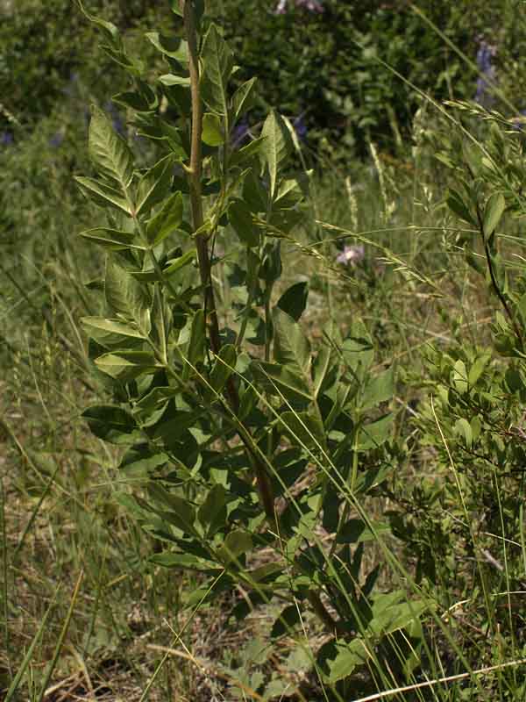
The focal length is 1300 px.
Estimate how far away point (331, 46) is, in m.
2.50
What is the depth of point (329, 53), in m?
2.50
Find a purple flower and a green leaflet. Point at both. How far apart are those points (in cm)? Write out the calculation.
Purple flower: at (486, 74), depth ~ 189.3 cm
Green leaflet: at (216, 71), depth ~ 88.0 cm
Offset across the image ~ 41.7 cm
Depth offset = 189.3 - 88.0 = 101.3 cm
Distance = sqrt(offset across the image**2 + depth offset**2) = sqrt(41.7**2 + 101.3**2) = 109.5 cm
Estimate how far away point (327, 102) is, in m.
2.50
